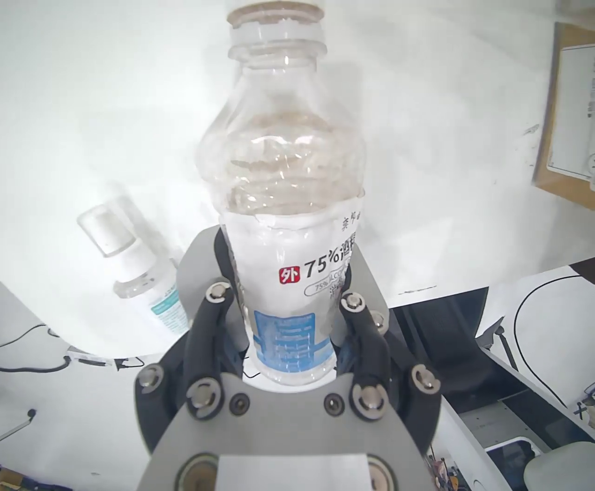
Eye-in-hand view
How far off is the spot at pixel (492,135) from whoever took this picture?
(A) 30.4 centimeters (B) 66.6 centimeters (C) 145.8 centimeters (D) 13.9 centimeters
(D) 13.9 centimeters
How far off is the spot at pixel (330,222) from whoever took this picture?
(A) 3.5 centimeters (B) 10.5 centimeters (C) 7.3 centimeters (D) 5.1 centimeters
(C) 7.3 centimeters
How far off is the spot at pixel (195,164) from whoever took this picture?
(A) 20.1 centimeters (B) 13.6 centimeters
(B) 13.6 centimeters
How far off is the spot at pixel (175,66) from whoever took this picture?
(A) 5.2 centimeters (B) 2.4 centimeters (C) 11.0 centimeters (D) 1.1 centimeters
(C) 11.0 centimeters
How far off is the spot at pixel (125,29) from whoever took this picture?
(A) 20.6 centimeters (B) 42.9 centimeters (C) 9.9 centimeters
(C) 9.9 centimeters
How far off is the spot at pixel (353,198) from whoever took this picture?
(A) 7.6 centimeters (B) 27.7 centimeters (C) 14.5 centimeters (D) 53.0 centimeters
(A) 7.6 centimeters
